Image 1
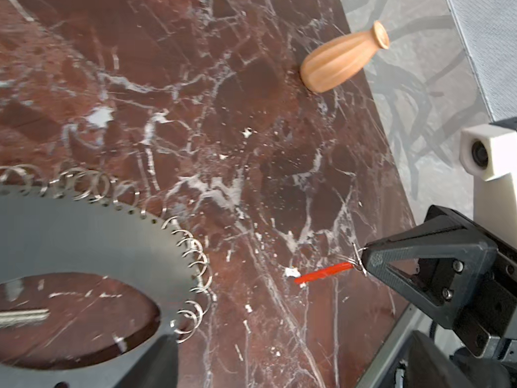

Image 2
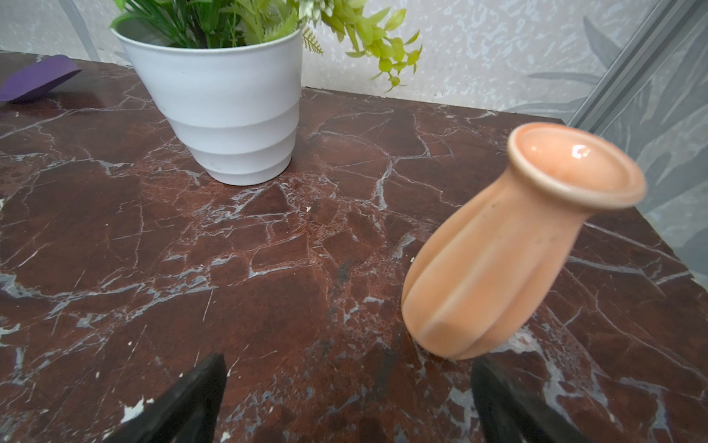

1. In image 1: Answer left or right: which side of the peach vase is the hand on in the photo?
Left
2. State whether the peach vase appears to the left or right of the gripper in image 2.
Right
